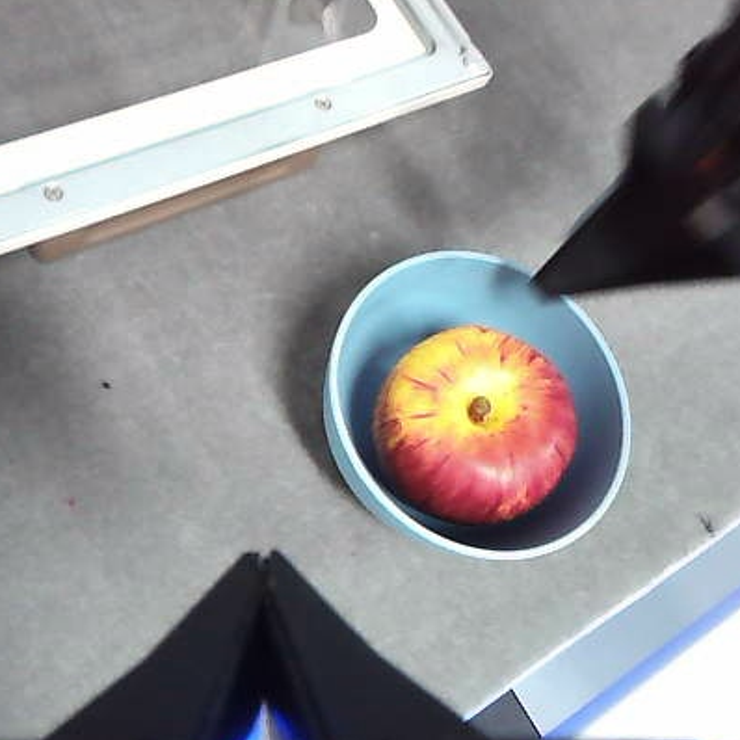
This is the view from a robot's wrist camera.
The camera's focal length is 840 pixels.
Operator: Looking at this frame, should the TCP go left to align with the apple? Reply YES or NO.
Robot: NO.
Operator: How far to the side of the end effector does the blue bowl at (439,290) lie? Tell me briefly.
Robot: From here, 73 millimetres to the right.
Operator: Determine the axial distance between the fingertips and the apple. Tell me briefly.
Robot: About 176 millimetres.
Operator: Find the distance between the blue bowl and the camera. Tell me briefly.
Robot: The depth is 347 millimetres.
